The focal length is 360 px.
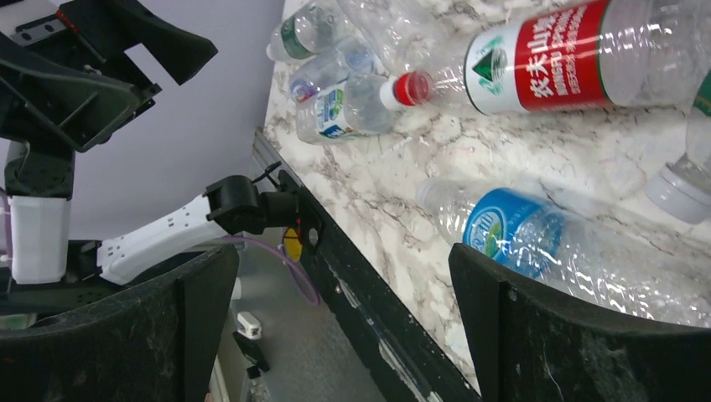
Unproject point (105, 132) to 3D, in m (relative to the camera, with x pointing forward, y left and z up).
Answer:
(0.285, 0.200, 0.056)

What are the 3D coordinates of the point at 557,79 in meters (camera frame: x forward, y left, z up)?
(0.211, -0.117, 0.072)

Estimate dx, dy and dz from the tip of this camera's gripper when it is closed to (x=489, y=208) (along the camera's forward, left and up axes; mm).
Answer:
(107, -99, 15)

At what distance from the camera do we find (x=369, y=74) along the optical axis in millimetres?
405

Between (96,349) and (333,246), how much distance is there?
1.601 ft

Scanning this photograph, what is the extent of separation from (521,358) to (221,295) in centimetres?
9.9

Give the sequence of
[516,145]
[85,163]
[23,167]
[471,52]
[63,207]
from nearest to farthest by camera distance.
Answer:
1. [471,52]
2. [516,145]
3. [23,167]
4. [63,207]
5. [85,163]

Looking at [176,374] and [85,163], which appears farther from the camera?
[85,163]

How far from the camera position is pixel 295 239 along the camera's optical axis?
65.9cm

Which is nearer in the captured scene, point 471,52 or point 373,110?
point 471,52

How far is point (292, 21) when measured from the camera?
52.4 centimetres

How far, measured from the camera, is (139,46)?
2.135ft

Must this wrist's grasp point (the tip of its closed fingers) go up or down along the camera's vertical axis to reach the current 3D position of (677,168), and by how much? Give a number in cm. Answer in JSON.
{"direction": "up", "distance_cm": 3.6}

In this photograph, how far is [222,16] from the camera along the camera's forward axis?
695mm

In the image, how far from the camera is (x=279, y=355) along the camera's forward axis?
756 millimetres

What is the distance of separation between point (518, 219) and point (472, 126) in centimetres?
12.6

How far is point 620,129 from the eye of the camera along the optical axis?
23.5 cm

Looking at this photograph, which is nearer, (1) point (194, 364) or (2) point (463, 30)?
(1) point (194, 364)

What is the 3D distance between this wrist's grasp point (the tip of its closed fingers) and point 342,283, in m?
0.394

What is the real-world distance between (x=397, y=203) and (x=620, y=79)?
0.262 m

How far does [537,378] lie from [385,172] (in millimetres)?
375

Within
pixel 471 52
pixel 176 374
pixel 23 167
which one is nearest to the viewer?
pixel 176 374

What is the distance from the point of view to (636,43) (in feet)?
0.585

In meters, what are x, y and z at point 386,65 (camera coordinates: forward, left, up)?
(0.361, -0.028, 0.137)

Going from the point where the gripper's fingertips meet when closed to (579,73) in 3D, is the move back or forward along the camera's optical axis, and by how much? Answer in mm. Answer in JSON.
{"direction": "forward", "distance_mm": 50}

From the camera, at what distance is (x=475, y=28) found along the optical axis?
0.328m

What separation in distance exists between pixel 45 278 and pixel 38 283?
0.044 ft
